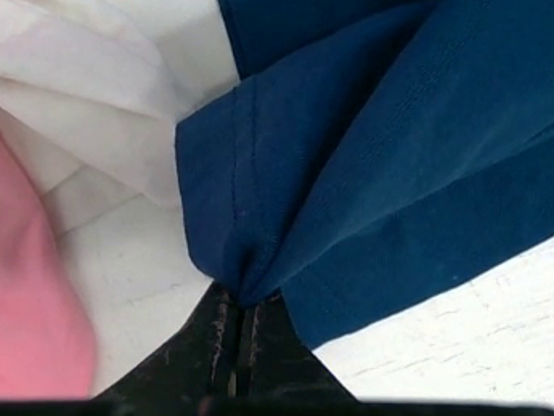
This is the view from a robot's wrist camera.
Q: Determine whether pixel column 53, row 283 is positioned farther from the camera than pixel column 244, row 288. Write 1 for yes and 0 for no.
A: 1
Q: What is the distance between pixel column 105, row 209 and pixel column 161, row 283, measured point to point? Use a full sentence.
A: The real-world distance between pixel column 105, row 209 and pixel column 161, row 283 is approximately 0.035 m.
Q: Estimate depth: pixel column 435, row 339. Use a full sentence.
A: Pixel column 435, row 339 has a depth from the camera of 0.247 m.
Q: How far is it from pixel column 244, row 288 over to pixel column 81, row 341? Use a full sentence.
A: The distance from pixel column 244, row 288 to pixel column 81, row 341 is 0.132 m.
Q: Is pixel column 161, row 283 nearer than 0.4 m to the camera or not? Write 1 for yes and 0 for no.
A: 1
